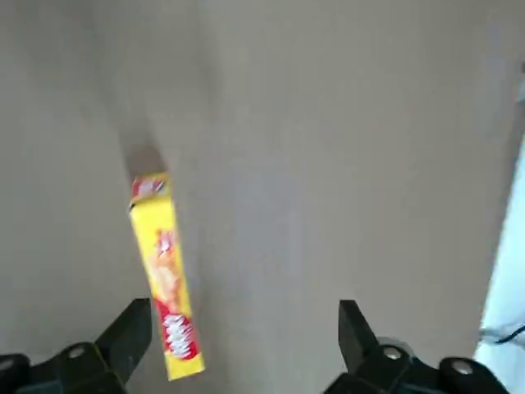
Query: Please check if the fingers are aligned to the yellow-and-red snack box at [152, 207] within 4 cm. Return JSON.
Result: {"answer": false}
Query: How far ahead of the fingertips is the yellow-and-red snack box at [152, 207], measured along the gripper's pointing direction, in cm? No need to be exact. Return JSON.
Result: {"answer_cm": 12}
